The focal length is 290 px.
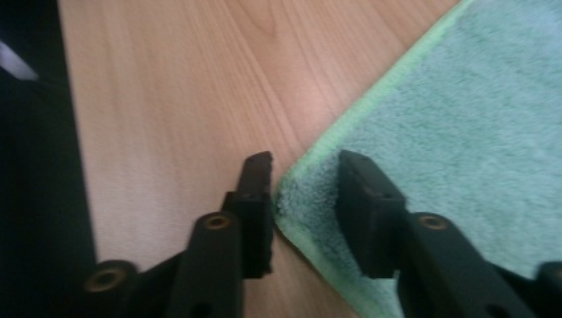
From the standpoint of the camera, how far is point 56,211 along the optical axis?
0.117 metres

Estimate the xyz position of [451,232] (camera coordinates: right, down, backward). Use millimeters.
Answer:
(38, 17, -64)

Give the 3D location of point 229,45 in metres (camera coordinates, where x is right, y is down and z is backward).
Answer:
(-0.025, -0.056, -0.142)

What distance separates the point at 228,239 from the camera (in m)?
0.063

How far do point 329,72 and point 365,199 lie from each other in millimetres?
78

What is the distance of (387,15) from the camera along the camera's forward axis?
0.473 ft

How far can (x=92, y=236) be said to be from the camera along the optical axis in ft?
0.372

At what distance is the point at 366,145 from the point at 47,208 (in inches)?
5.11

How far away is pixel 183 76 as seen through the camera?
137 mm

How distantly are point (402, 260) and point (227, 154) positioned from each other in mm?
79

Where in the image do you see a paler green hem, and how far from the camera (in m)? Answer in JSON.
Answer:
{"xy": [371, 100], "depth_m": 0.127}

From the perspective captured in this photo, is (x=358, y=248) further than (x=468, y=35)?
No

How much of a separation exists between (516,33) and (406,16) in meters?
0.051

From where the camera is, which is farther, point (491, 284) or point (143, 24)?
point (143, 24)

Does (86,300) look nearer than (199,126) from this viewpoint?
Yes

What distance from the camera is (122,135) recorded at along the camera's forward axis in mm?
128

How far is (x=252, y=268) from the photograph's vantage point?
0.248 ft

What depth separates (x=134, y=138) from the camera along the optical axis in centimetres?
12.7
